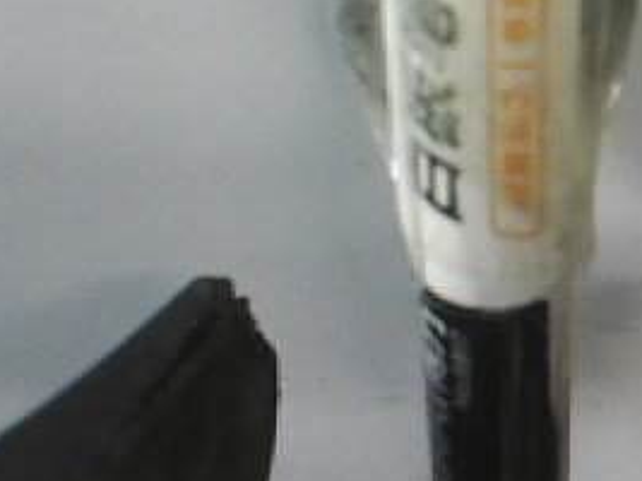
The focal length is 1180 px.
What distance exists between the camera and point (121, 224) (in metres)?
0.142

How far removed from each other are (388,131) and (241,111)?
0.127ft

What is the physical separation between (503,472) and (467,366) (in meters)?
0.016

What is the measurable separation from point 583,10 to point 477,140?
1.2cm

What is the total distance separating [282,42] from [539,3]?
5.0 centimetres

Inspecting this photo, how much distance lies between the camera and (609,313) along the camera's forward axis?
0.148m

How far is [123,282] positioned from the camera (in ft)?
0.484

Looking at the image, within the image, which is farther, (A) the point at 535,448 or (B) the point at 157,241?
(B) the point at 157,241

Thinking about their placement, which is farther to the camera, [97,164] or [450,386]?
[97,164]

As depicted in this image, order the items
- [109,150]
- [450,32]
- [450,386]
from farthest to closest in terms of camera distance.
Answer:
1. [109,150]
2. [450,386]
3. [450,32]

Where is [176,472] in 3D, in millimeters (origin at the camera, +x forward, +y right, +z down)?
(102, -11, 19)

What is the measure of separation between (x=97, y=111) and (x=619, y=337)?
0.230ft

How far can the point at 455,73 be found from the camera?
3.27 inches

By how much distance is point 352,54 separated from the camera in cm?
9.9

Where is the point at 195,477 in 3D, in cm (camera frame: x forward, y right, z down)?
(10.7, -1.0, 2.0)

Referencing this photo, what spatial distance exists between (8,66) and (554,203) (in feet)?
0.215

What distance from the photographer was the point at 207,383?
10.9cm

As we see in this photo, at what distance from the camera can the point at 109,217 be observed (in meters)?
0.141

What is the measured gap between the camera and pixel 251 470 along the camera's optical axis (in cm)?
12.4

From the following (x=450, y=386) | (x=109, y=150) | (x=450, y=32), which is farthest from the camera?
(x=109, y=150)

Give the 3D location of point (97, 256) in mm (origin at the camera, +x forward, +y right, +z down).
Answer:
(145, -26, 1)

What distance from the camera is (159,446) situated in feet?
0.324

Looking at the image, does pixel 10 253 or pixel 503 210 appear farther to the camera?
pixel 10 253
